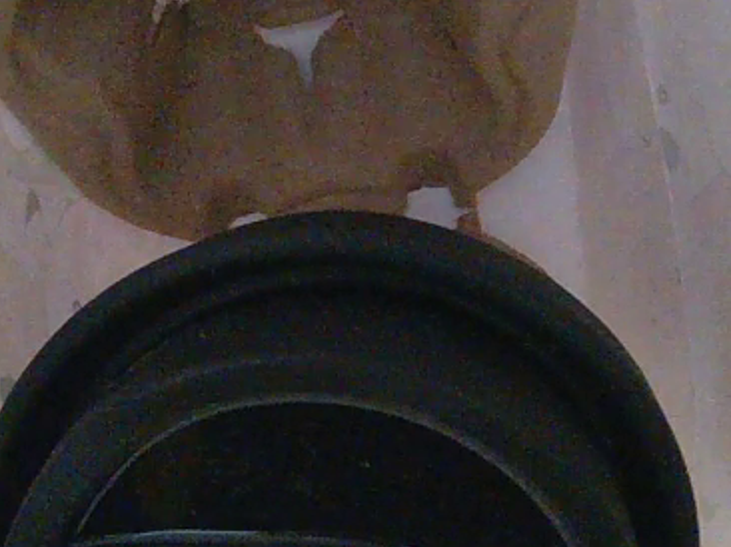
When the spot at (382, 368) and the spot at (720, 178) are compared by camera distance, the farther is the spot at (720, 178).
The coffee at (324, 520) appears at a camera distance of 0.08 meters.
By my estimate, the spot at (416, 292) is 0.09 meters from the camera.
In camera coordinates, the spot at (320, 234) has a depth of 0.09 meters.
Taking depth into account, the coffee at (324, 520) and the spot at (178, 292) are 0.03 meters apart.
The spot at (58, 526) lies at roughly 0.07 meters from the camera.
